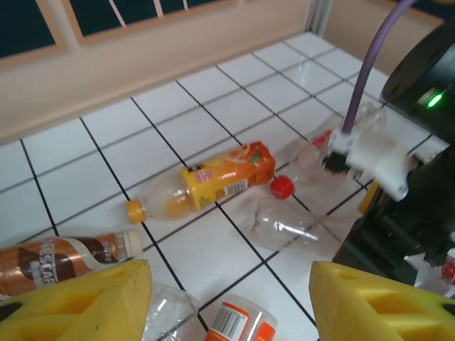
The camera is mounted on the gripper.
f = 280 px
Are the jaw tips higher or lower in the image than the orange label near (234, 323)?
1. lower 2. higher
2. higher
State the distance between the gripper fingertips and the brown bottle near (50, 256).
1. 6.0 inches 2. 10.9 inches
2. 10.9 inches
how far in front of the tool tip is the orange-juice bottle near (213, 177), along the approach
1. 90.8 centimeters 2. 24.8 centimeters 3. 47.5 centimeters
2. 24.8 centimeters
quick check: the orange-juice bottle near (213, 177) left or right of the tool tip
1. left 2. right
1. left
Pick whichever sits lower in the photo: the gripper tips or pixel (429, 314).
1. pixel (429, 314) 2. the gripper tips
1. pixel (429, 314)
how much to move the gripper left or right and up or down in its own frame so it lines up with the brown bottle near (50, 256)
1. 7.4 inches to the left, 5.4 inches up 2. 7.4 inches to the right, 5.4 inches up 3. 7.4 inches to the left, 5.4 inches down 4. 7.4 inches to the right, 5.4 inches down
3. 7.4 inches to the left, 5.4 inches down
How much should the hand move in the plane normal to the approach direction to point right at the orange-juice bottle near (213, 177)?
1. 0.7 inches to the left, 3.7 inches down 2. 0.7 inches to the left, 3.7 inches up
1. 0.7 inches to the left, 3.7 inches down
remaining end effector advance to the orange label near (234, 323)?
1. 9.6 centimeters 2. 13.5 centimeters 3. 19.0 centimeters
1. 9.6 centimeters
